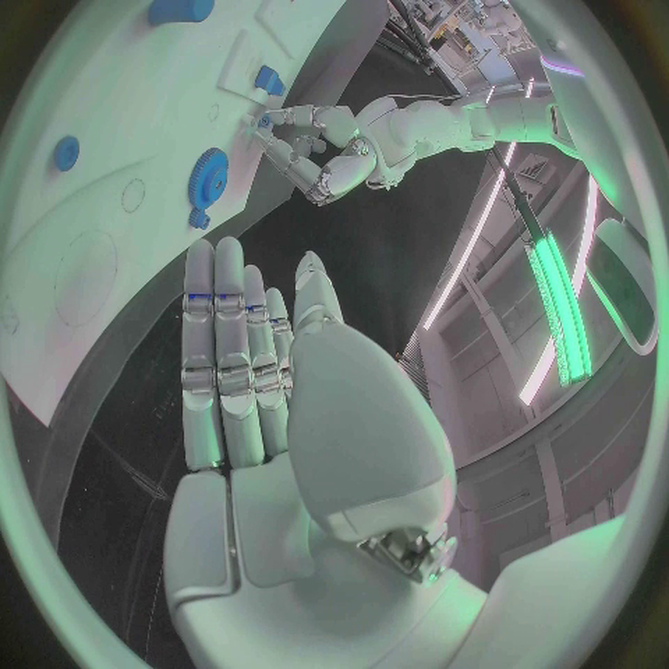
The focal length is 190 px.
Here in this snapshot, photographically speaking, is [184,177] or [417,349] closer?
[184,177]

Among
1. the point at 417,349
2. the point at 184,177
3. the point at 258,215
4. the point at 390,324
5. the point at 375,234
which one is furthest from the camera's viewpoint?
the point at 417,349

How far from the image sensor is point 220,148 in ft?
0.531

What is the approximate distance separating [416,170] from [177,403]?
1332 mm

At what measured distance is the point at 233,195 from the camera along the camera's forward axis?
261mm

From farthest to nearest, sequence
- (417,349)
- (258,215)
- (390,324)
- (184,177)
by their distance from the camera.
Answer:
(417,349)
(390,324)
(258,215)
(184,177)

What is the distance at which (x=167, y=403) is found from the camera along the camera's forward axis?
1.750ft

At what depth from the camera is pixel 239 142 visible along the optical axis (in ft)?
0.613

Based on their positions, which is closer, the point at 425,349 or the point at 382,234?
the point at 382,234

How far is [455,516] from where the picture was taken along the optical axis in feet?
3.124

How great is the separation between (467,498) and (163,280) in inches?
76.23

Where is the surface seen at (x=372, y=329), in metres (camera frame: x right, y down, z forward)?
(0.271, -0.024, 1.121)

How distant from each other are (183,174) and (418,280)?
112.7 centimetres

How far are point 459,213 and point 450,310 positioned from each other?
1.972 m

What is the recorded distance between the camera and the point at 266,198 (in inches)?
17.10

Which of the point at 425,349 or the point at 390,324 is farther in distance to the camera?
the point at 425,349

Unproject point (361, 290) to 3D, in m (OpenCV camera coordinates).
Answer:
(0.183, -0.192, 1.002)

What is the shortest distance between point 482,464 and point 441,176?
1800mm

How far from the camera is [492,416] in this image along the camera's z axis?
5.252 ft

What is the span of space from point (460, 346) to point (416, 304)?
1.940m

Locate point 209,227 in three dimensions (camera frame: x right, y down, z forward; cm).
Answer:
(-18.5, -13.4, 24.3)

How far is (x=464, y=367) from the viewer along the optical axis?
88.77 inches

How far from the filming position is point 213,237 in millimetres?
271
